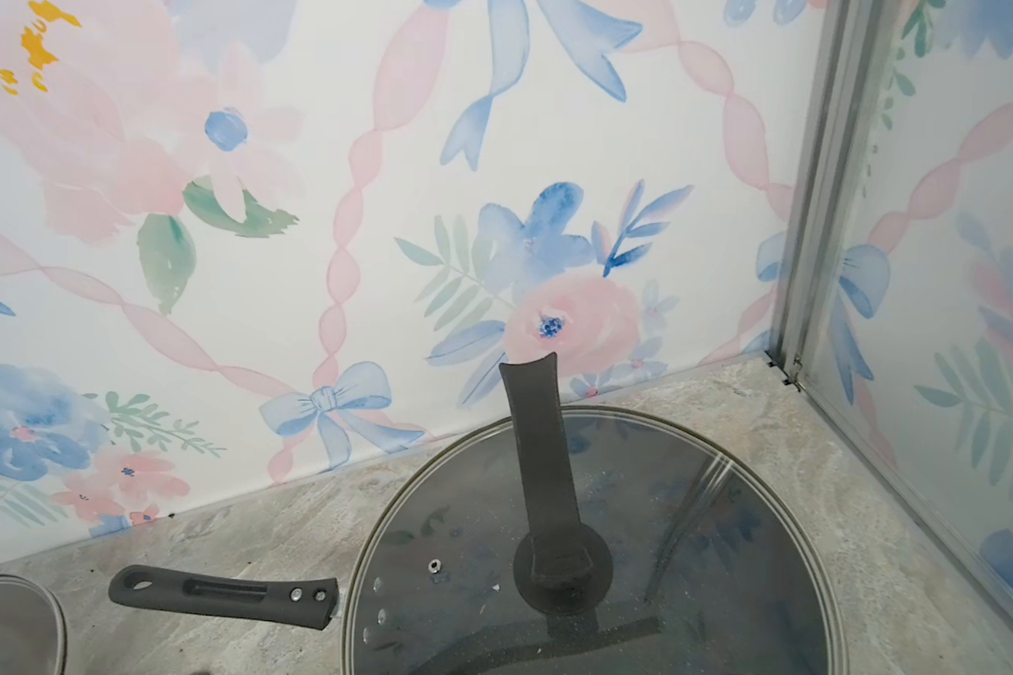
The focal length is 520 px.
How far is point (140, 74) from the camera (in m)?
0.39
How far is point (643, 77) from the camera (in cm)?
43.2
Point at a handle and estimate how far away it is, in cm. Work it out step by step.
Position in the image: (144, 588)
Opposite edges: (108, 589), (336, 605)
Size in pixels = sqrt((336 - 108)**2 + (605 - 589)**2) = 229 px
True size ~ 17.0 cm
Distance = focal length * true size / size in pixels = 520 * 17.0 / 229 = 38.6 cm
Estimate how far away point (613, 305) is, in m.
0.56
